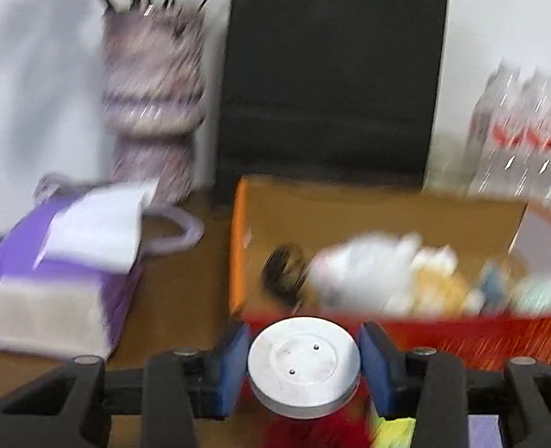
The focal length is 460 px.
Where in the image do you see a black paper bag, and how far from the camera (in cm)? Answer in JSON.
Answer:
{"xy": [334, 66], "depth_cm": 50.2}

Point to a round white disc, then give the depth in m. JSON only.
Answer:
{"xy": [303, 368], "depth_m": 0.132}

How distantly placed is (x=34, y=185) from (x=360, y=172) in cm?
50.9

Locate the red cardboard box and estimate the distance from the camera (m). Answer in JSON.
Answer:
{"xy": [492, 341], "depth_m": 0.255}

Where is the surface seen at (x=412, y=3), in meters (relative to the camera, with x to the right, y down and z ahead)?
(0.156, -0.256, 0.468)

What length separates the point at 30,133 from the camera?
0.63 metres

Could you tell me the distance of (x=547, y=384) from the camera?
0.08 metres

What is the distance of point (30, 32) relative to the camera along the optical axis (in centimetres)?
57.6

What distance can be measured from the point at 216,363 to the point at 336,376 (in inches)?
1.74

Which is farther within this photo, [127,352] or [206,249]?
[206,249]

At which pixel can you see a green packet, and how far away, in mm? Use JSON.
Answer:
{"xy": [392, 436], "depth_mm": 224}

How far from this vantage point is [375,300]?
0.24 meters

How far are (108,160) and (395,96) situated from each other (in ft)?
1.37

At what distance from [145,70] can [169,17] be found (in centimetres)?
6.5

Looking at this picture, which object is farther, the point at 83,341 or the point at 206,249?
the point at 206,249

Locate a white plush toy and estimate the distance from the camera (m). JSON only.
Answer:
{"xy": [364, 274], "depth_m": 0.248}

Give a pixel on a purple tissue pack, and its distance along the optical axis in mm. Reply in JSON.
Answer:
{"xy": [60, 292], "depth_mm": 266}

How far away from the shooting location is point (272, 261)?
15.91 inches

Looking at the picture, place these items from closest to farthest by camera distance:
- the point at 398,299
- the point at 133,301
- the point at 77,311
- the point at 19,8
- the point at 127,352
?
1. the point at 398,299
2. the point at 77,311
3. the point at 127,352
4. the point at 133,301
5. the point at 19,8

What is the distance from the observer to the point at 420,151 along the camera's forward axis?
1.728 feet

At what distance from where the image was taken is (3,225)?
691mm

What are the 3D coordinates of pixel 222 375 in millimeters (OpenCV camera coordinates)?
(-13, 35, 100)

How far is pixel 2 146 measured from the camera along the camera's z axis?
25.18 inches
